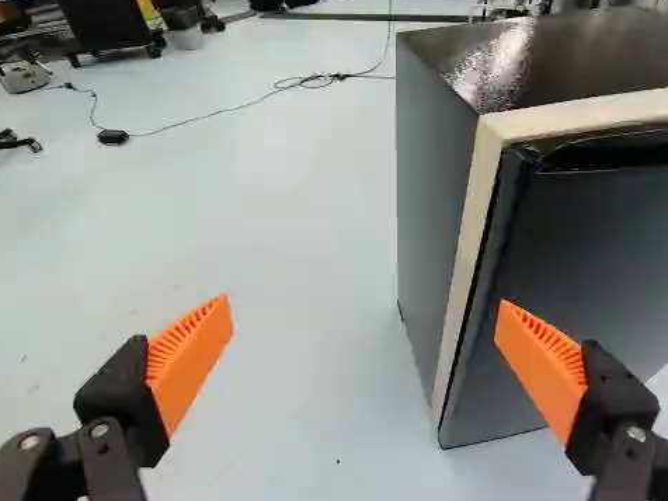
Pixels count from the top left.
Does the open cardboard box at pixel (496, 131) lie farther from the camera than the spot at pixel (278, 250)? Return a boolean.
No open cardboard box in view
